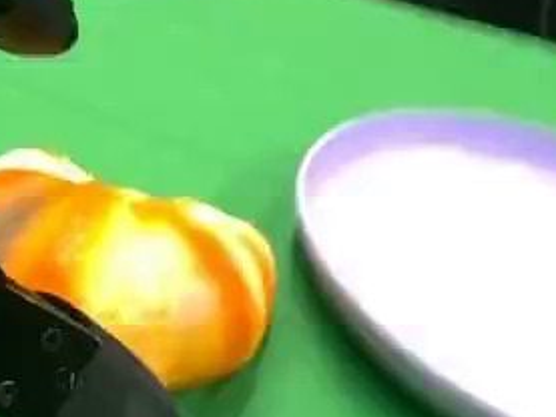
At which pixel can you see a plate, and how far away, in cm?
(536,293), 31.0 centimeters
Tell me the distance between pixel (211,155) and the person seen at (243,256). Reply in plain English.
I can't tell, because I don't see any person.
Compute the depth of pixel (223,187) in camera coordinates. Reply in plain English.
32.5 centimeters.
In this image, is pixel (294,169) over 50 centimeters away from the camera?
No.
